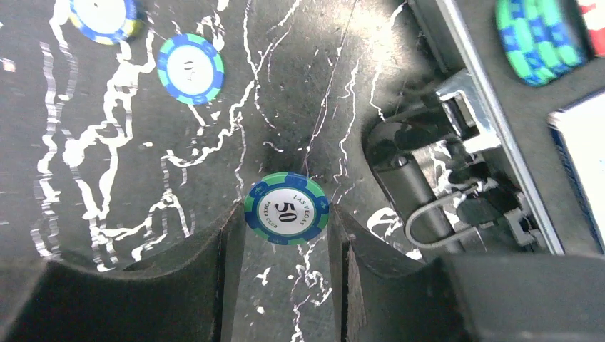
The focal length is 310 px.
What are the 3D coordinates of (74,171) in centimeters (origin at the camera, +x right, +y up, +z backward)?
(-16.3, 0.2, -21.8)

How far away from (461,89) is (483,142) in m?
0.025

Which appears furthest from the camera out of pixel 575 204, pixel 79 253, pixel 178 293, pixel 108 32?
pixel 79 253

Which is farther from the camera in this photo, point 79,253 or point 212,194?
point 79,253

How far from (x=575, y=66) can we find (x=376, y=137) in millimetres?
85

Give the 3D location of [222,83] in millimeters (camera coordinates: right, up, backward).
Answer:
(-48, 54, -183)

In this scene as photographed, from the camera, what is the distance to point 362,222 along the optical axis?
208mm

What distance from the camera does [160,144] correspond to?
0.667 ft

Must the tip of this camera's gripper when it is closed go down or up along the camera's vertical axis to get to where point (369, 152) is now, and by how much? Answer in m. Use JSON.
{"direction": "up", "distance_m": 0.030}

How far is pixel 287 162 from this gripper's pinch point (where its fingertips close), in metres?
0.055

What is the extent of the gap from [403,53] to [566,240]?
0.394 feet

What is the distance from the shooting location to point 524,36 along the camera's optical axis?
4.22 inches

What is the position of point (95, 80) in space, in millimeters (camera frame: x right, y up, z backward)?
(-130, 59, -192)

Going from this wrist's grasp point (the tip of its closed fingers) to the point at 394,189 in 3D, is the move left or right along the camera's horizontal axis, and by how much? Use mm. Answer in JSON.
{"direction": "right", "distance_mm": 60}

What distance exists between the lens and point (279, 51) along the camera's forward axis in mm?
174

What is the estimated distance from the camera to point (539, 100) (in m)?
0.121

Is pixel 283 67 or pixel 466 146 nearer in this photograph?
pixel 466 146

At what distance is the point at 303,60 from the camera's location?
17.5 cm

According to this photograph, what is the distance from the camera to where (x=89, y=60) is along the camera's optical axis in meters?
0.188

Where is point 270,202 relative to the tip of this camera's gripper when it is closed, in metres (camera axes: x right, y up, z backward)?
(-0.007, 0.005, 0.008)

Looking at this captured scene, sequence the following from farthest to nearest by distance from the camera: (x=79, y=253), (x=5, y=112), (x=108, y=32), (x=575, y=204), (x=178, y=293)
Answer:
(x=79, y=253) > (x=5, y=112) > (x=108, y=32) > (x=575, y=204) > (x=178, y=293)

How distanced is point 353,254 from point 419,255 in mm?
146

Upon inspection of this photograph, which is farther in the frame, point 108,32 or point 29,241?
point 29,241

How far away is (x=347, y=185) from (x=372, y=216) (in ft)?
0.090

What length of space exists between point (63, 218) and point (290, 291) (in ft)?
0.600

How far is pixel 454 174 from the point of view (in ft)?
0.619

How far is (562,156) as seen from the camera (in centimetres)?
12.7
